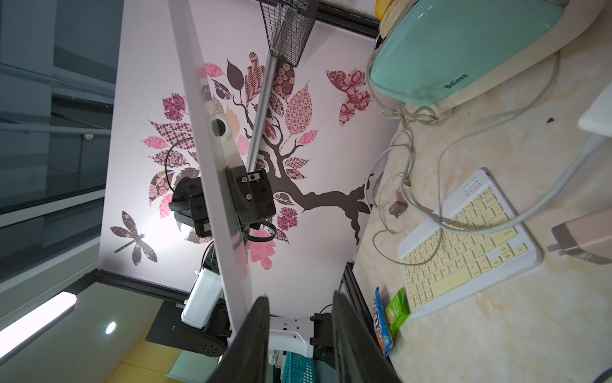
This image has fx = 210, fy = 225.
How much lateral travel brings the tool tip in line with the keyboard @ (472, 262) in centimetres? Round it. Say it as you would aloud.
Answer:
right twenty-six centimetres
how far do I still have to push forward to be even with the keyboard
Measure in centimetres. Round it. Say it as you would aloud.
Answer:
seventeen centimetres
